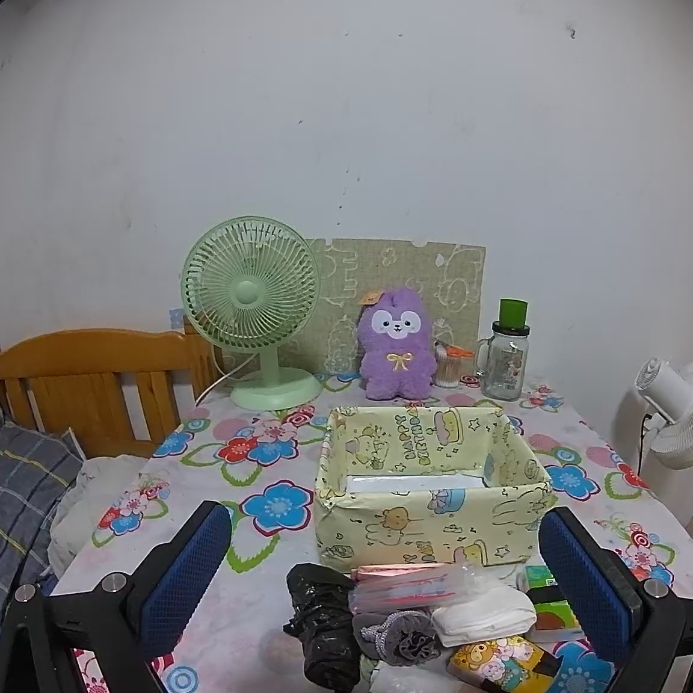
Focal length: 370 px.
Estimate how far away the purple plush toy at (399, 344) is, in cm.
69.4
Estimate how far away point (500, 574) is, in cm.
30.4
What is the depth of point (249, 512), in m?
0.38
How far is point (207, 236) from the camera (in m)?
0.46
